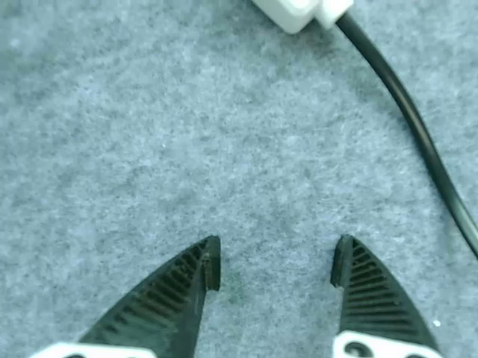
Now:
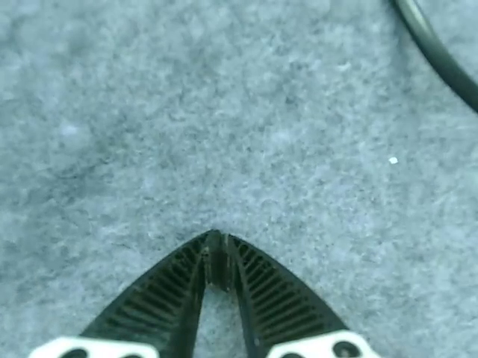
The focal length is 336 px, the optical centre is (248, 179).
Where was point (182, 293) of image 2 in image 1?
on the gripper
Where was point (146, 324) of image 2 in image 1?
on the gripper
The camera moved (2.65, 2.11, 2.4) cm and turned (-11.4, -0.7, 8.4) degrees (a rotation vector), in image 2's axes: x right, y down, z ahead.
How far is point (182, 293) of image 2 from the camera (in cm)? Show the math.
Match in image 1: it moves with the camera, so can't triangulate
Depth by eye ≈ 11.0 cm
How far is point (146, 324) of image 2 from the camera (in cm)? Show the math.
Match in image 1: it moves with the camera, so can't triangulate
Depth by eye ≈ 9.6 cm
